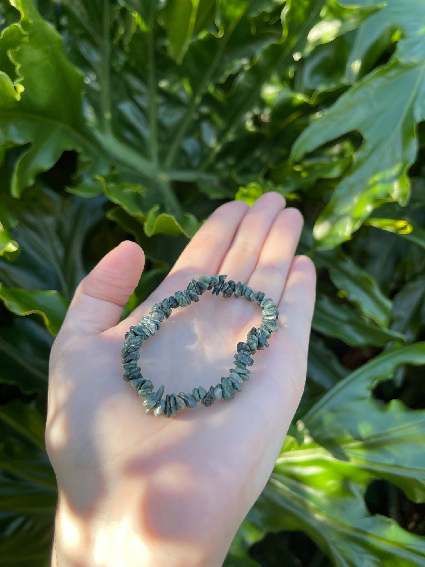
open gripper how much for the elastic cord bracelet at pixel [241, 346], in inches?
2.4

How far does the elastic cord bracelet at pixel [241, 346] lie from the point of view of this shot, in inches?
8.1

